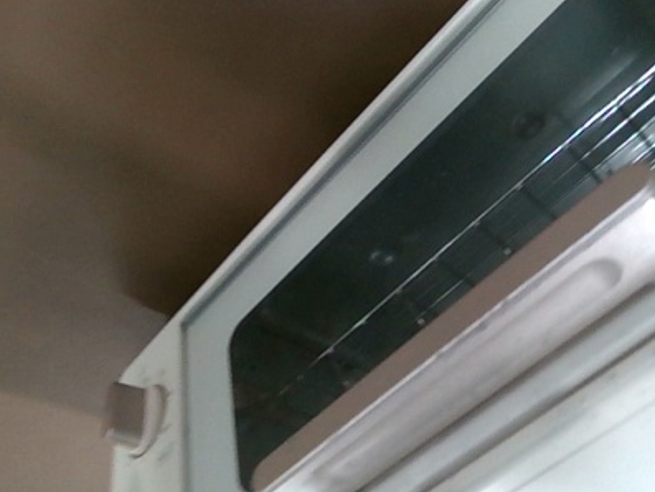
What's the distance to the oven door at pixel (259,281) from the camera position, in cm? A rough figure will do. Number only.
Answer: 30
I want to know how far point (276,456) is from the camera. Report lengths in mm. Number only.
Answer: 181
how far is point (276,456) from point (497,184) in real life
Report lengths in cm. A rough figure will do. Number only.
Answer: 14
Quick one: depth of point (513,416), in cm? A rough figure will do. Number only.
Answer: 15
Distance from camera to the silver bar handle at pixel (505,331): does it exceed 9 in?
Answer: no
